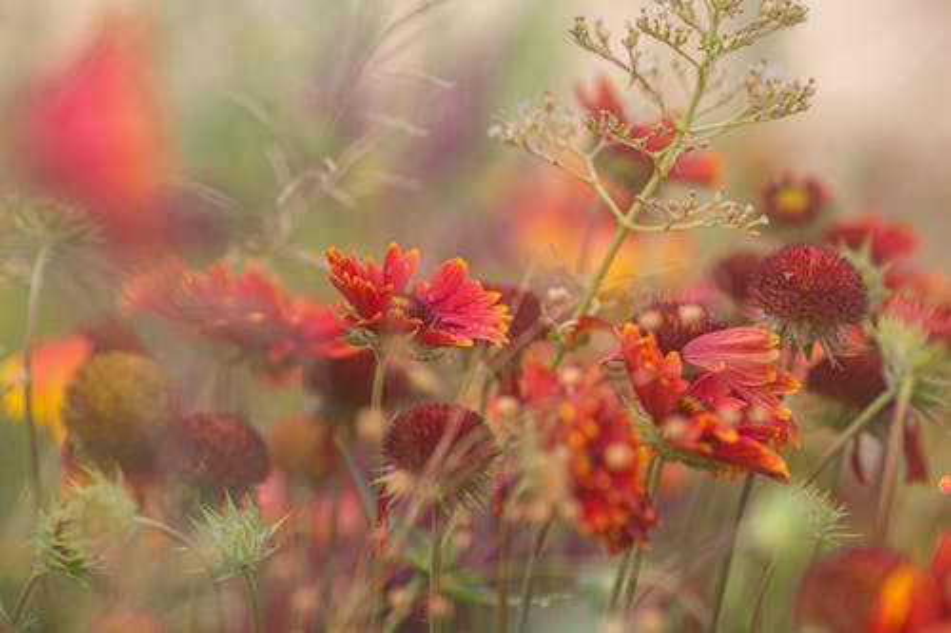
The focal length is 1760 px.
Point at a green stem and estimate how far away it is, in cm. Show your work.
Position in the image: (647, 189)
Edge pixels: (552, 364), (716, 10)
Size in pixels = sqrt((716 - 552)^2 + (364 - 10)^2) = 390 px
Physical size ≈ 9.0 cm
Depth = focal length * physical size / size in pixels = 1760 * 9.0 / 390 = 40.6 cm
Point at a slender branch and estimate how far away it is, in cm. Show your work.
Position in the image: (29, 373)
Edge pixels: (35, 512), (40, 248)
Size in pixels = sqrt((40 - 35)^2 + (512 - 248)^2) = 264 px
Physical size ≈ 6.7 cm
Depth = focal length * physical size / size in pixels = 1760 * 6.7 / 264 = 44.7 cm
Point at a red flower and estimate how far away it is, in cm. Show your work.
Position in the image: (238, 312)
Edge pixels: (132, 280), (352, 348)
Size in pixels = sqrt((352 - 132)^2 + (348 - 280)^2) = 230 px
Physical size ≈ 6.1 cm
Depth = focal length * physical size / size in pixels = 1760 * 6.1 / 230 = 46.7 cm
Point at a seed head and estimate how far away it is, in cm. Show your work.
Position in the image: (809, 293)
Edge pixels: (756, 274), (864, 316)
Size in pixels = sqrt((864 - 756)^2 + (316 - 274)^2) = 116 px
Physical size ≈ 2.8 cm
Depth = focal length * physical size / size in pixels = 1760 * 2.8 / 116 = 42.5 cm
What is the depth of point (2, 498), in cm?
55.3
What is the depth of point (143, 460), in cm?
44.3
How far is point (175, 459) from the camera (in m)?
0.44
